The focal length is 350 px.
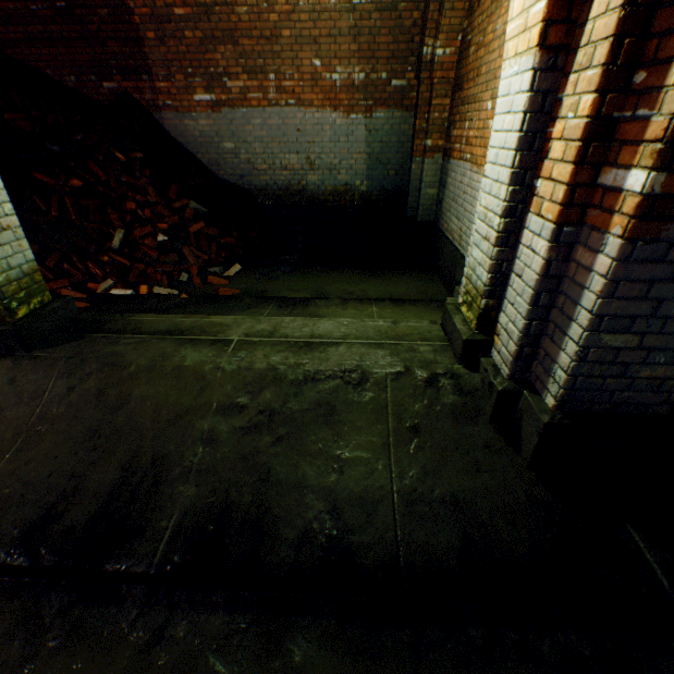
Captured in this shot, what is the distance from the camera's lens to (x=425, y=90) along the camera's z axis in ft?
18.4

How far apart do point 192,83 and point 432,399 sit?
6.75 meters

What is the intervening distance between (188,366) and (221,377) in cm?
28

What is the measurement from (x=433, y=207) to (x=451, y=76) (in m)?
1.88

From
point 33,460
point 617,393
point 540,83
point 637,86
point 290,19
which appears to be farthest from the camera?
point 290,19

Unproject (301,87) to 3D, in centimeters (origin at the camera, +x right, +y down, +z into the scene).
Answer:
(-62, -427, 595)

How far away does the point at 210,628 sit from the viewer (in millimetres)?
1637

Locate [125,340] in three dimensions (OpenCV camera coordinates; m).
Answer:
(-1.80, 0.03, 2.94)

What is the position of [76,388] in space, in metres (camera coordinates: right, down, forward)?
(-1.93, 0.38, 2.56)

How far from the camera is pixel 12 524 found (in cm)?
192

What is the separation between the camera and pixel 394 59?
5.68m

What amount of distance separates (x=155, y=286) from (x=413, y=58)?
17.9ft

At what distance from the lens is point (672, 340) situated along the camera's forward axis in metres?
1.81

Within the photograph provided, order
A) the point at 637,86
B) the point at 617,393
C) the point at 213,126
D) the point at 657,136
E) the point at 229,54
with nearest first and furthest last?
the point at 657,136 → the point at 637,86 → the point at 617,393 → the point at 229,54 → the point at 213,126

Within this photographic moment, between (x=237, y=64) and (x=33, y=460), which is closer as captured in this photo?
(x=33, y=460)

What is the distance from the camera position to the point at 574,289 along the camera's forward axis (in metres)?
1.89

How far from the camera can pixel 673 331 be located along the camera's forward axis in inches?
70.2

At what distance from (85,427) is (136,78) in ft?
21.1

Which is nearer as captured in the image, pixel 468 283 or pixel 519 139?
pixel 519 139

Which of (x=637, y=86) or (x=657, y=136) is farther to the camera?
(x=637, y=86)

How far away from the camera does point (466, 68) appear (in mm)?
4676

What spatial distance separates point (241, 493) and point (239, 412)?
568 mm

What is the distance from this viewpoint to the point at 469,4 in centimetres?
460
